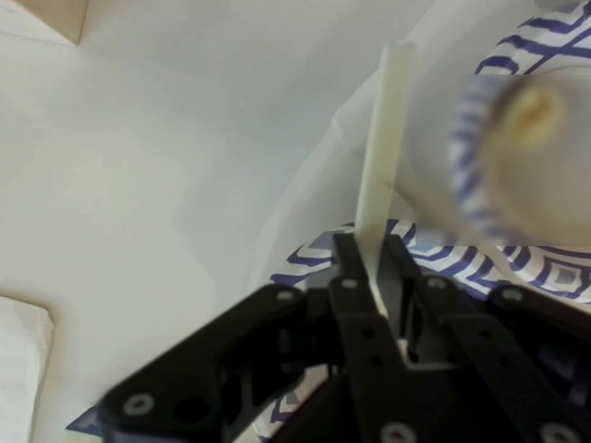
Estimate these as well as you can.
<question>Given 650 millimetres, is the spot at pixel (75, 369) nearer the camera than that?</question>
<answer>Yes.</answer>
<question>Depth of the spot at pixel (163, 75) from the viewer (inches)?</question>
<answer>Approximately 11 inches.</answer>
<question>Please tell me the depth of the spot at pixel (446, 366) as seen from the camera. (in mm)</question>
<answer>Approximately 100 millimetres.</answer>
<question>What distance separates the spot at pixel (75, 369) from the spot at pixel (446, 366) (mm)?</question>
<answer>Approximately 249 millimetres.</answer>
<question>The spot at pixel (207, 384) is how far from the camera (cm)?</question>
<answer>Approximately 9 centimetres.</answer>
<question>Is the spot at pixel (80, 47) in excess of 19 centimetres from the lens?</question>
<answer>Yes.</answer>
